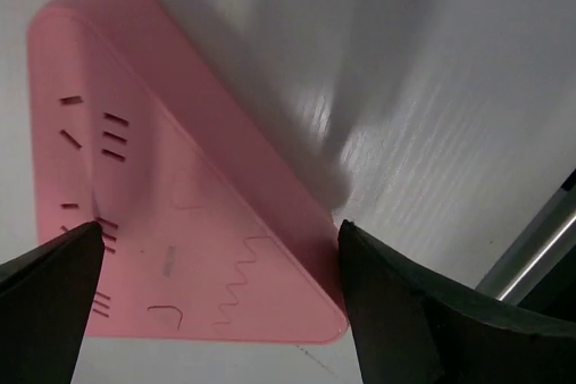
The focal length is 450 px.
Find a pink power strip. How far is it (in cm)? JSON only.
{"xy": [220, 244], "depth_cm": 13.8}
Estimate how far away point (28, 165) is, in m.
0.185
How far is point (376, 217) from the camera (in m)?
0.181
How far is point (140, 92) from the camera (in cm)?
11.5
